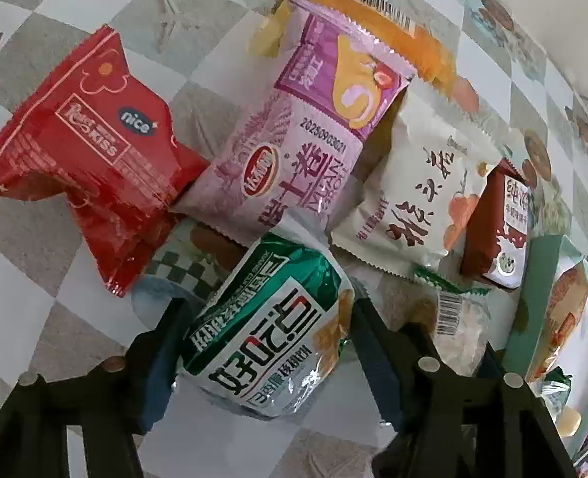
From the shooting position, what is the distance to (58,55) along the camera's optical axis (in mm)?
108

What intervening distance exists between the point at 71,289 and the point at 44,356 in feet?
0.13

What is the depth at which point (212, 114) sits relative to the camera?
131 mm

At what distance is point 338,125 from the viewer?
101 millimetres

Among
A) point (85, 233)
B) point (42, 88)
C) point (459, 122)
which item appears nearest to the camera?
point (42, 88)

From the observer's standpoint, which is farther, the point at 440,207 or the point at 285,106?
the point at 440,207

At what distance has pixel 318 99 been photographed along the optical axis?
9.6 cm

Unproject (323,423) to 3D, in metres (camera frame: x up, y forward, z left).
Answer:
(-0.094, 0.138, -0.017)

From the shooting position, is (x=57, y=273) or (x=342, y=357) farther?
(x=342, y=357)

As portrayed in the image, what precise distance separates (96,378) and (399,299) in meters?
0.14

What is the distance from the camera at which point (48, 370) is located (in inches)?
4.00

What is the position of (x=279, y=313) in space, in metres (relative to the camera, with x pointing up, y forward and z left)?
(-0.023, 0.095, 0.004)

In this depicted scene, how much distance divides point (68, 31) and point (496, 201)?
26.4 centimetres

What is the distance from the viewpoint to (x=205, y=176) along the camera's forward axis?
10.4 centimetres

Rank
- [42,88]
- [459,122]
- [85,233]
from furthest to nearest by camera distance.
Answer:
[459,122] → [85,233] → [42,88]

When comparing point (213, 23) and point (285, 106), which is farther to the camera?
point (213, 23)

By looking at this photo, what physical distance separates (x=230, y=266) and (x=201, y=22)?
130 millimetres

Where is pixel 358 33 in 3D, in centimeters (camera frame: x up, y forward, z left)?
(8.2, 10.3, -2.8)

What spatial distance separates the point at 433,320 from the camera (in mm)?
125

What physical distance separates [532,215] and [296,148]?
214 millimetres

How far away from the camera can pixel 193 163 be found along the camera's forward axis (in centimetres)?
10.4

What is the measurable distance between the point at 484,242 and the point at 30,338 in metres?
0.24

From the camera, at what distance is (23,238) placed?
103 millimetres
